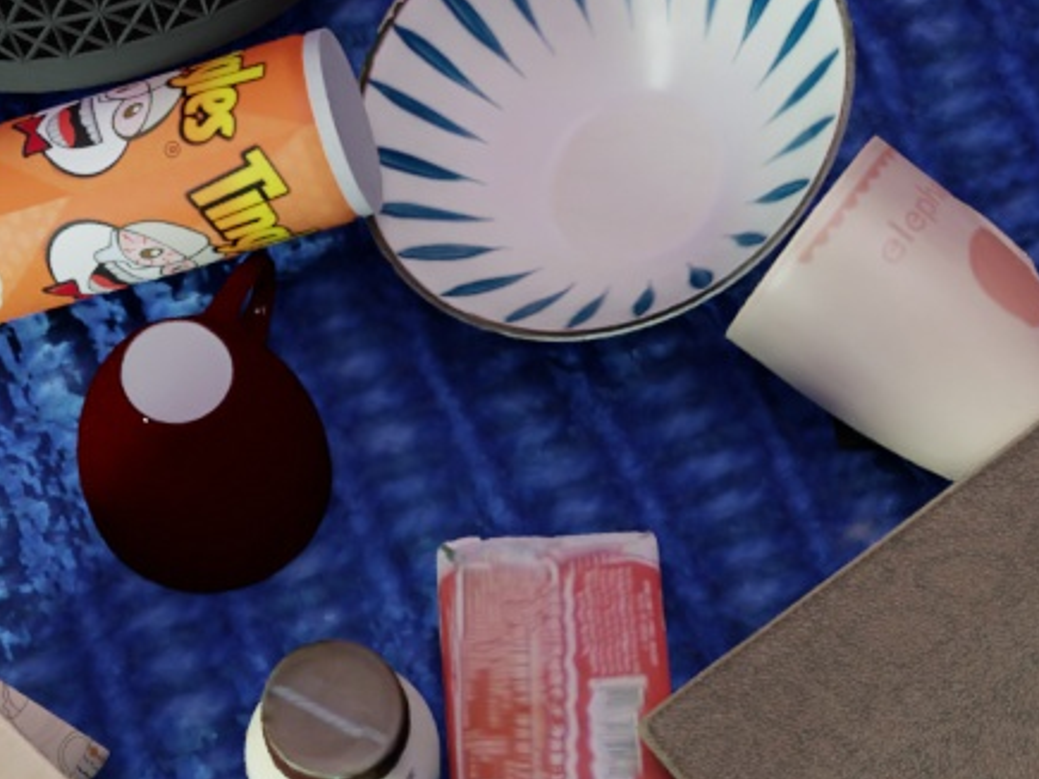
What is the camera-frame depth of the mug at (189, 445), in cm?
73.7
